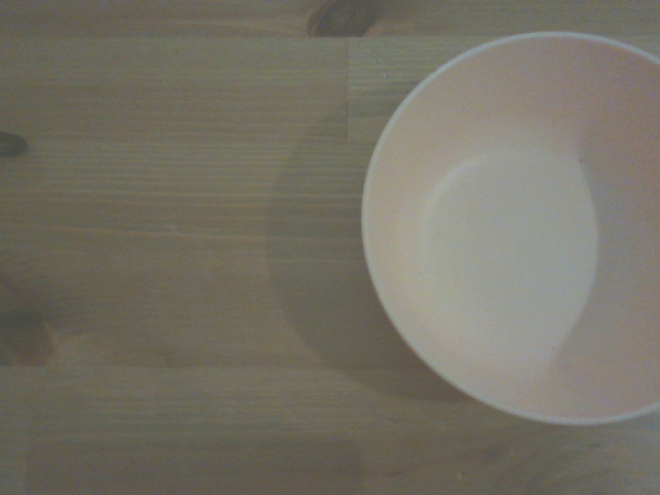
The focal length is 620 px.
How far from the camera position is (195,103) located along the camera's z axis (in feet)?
0.86

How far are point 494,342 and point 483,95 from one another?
0.302ft

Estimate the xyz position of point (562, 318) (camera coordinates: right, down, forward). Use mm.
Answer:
(89, 24, 238)

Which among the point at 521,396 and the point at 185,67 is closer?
the point at 521,396

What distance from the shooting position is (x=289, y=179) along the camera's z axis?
0.25 meters

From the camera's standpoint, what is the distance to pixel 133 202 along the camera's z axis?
25.5cm

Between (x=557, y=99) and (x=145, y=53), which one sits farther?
(x=145, y=53)

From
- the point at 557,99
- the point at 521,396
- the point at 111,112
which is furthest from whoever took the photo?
the point at 111,112

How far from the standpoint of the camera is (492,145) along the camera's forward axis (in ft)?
0.81

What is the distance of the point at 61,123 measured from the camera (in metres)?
0.26

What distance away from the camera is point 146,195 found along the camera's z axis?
0.836 feet

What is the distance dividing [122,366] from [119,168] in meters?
0.08

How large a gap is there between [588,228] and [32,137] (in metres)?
0.23

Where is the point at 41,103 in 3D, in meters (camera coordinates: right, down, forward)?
(-0.119, -0.063, 0.263)

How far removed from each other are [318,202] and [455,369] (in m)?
0.09

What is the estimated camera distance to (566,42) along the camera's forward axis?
0.22m

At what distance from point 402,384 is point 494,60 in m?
0.12

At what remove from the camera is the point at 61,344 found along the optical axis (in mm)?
245

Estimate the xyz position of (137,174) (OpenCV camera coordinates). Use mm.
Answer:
(-77, -33, 256)

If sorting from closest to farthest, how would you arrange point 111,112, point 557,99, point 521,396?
point 521,396 → point 557,99 → point 111,112

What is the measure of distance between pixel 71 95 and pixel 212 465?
0.531 feet

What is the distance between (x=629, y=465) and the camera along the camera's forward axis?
0.23 m
